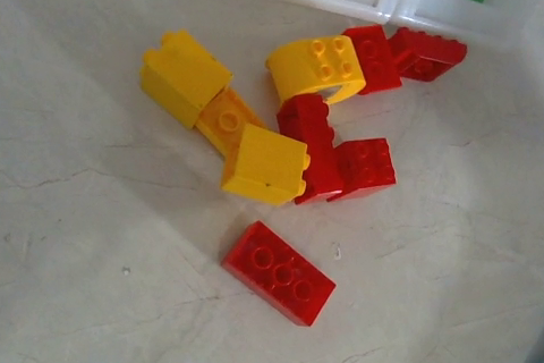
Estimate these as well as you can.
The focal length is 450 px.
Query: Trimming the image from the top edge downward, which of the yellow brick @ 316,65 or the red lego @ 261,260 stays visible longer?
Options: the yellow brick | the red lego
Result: the red lego
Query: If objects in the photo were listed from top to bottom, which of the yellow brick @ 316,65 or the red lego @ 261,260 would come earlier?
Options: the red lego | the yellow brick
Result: the yellow brick
